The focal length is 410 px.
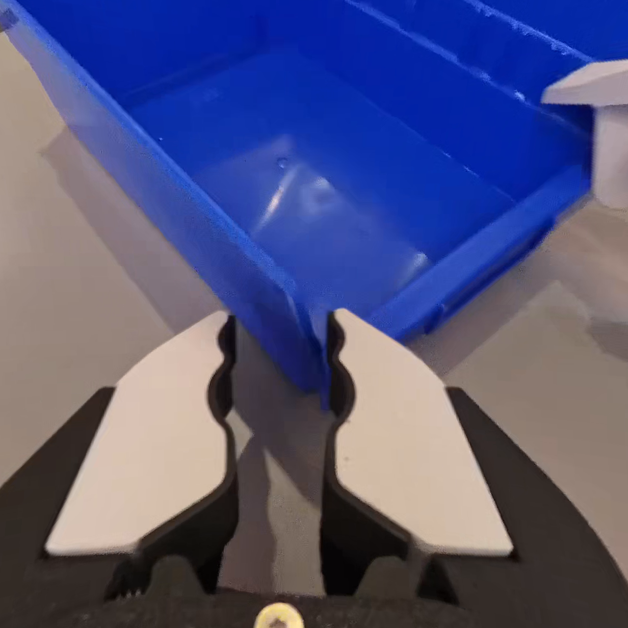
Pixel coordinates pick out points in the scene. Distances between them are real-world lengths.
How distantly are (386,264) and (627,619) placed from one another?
200 millimetres

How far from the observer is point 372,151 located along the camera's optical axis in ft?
0.955

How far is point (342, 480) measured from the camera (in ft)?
0.230

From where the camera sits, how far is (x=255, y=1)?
1.105 ft

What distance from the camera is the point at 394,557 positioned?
58 millimetres

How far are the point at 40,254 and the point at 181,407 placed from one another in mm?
203

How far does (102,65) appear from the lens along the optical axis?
28.6 cm

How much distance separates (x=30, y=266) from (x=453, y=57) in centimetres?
27.3

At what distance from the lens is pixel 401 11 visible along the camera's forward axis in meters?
0.271

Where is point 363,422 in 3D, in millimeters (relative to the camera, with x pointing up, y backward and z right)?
(-23, -83, 10)

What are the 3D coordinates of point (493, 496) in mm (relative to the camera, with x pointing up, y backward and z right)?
(-31, -69, 30)

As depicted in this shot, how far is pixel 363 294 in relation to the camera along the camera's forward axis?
0.756 ft

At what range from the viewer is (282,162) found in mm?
281

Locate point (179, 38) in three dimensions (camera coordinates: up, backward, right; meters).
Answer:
(0.200, -0.312, -0.100)

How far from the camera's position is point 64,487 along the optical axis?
0.214 feet
